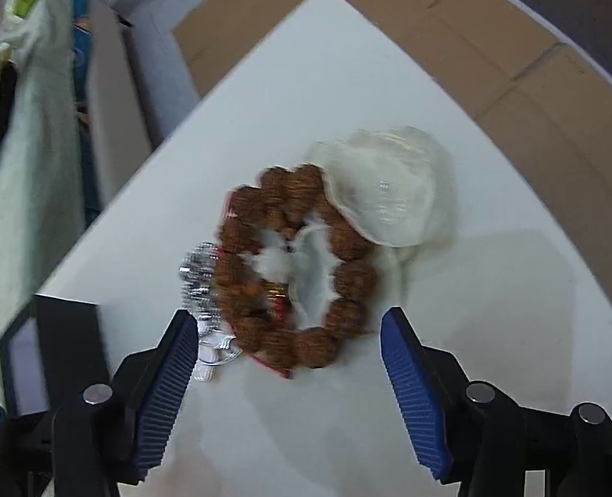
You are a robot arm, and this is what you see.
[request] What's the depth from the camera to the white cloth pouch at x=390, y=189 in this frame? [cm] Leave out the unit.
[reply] 17.7
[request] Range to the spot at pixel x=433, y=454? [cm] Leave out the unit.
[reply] 6.6
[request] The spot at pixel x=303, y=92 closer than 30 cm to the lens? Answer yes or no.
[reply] yes
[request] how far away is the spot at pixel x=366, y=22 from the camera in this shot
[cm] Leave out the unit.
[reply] 20.2
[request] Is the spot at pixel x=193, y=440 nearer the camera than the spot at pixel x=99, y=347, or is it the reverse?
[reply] spot at pixel x=193, y=440
